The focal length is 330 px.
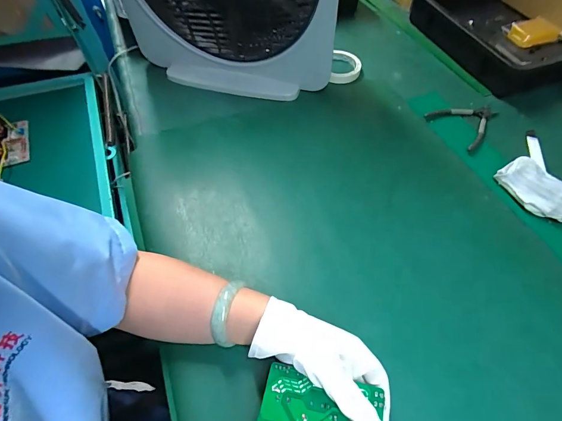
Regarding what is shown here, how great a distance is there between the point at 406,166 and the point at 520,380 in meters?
0.321

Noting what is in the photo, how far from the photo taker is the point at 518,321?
0.393 m

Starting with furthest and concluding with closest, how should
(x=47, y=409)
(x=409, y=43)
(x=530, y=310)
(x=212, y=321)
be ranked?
(x=409, y=43), (x=530, y=310), (x=212, y=321), (x=47, y=409)

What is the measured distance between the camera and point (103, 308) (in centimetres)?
32.5

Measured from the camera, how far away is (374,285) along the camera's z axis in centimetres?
42.8

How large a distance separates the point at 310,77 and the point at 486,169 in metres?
0.361

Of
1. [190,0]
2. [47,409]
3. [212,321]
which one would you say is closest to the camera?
[47,409]

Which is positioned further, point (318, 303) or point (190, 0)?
point (190, 0)

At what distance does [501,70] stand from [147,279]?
2.372 feet

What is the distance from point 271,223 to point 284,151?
0.449 ft

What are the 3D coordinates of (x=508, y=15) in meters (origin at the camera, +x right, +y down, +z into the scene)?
(0.588, -0.504, 0.806)

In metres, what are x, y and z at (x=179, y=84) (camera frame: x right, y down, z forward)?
(-0.188, -0.239, 0.644)

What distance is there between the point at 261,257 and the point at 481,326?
29.4 centimetres

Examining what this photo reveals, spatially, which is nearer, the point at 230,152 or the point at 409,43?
the point at 230,152

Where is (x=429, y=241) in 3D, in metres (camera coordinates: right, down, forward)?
(0.215, 0.045, 0.458)

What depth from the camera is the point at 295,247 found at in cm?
45.5

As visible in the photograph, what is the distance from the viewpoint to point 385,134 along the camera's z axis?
55.4cm

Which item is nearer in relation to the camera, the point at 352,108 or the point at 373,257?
the point at 373,257

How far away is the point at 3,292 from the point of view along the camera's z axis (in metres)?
0.225

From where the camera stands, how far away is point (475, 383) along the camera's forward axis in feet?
1.182

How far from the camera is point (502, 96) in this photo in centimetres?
66.0

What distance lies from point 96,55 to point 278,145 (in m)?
0.543

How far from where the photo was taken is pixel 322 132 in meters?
0.557
